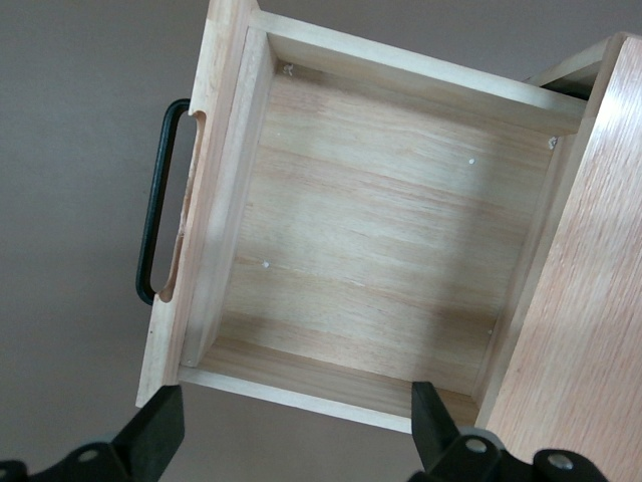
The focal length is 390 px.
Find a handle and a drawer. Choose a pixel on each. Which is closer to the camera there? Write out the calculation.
Handle: pixel (179, 105), depth ~ 29.4 cm
Drawer: pixel (379, 188), depth ~ 35.9 cm
Depths: 29.4 < 35.9
Answer: handle
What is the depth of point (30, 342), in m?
0.60
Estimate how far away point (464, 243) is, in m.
0.37
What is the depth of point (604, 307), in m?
0.25
